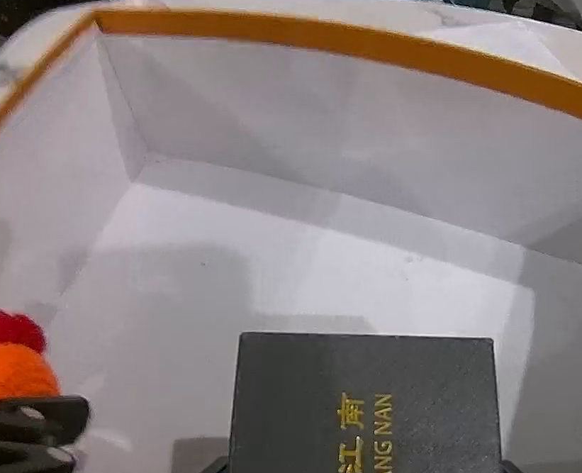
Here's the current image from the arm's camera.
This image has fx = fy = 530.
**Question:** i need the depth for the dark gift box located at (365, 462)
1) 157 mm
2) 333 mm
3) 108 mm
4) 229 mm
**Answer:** 3

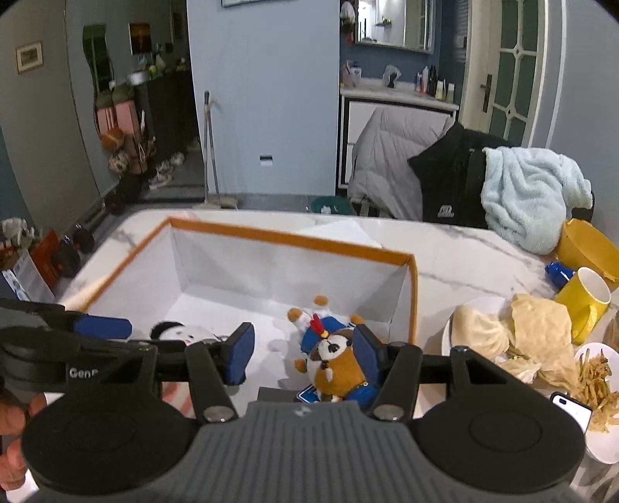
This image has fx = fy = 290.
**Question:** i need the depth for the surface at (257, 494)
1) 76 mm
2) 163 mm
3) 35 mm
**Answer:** 3

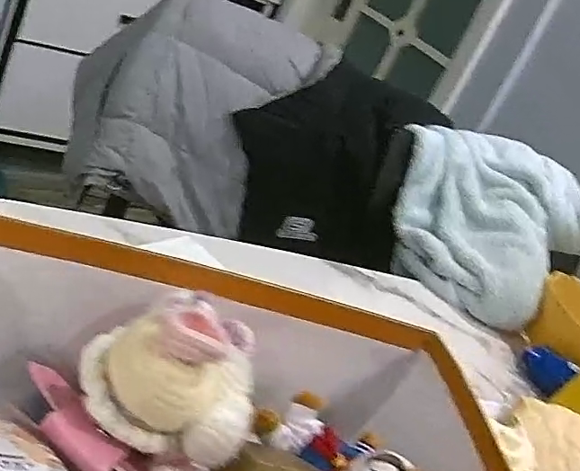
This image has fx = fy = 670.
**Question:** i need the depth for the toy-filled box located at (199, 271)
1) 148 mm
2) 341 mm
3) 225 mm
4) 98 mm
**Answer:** 2

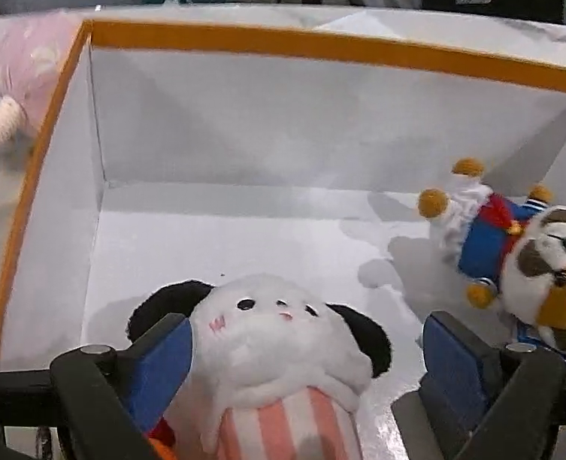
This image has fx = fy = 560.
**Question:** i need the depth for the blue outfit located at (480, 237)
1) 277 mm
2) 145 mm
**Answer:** 1

